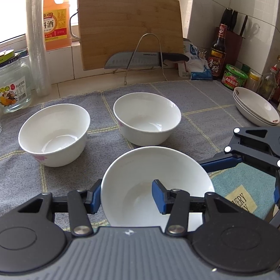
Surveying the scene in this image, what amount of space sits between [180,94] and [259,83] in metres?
0.407

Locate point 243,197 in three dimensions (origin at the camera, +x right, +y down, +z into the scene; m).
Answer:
(0.176, 0.094, 0.217)

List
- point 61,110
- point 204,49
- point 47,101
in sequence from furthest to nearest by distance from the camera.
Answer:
point 204,49
point 47,101
point 61,110

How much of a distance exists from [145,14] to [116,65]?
195 mm

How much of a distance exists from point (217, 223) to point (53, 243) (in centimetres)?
6.7

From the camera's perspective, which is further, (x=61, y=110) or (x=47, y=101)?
(x=47, y=101)

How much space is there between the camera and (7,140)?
9.28 inches

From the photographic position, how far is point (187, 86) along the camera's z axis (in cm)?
48.2

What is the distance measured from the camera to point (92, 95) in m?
0.364

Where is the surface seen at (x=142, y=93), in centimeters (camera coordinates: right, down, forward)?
(0.5, -8.6, 29.2)

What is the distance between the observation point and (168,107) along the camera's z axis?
0.940 feet

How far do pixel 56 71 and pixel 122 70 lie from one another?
21.5 cm

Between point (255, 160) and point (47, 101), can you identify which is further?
point (47, 101)

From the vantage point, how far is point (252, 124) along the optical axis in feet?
1.259

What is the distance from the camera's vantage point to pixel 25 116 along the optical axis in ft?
0.940

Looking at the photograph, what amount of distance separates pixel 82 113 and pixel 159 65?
334mm

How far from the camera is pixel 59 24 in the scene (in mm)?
311

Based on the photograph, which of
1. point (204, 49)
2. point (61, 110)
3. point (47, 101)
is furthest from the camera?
point (204, 49)

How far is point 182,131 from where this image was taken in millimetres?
313

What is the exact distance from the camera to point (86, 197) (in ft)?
0.349

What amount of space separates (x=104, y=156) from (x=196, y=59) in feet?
1.633

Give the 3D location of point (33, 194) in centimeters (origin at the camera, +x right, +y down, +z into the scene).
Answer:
(-14.5, 7.5, 17.7)

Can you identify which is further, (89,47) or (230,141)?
(89,47)
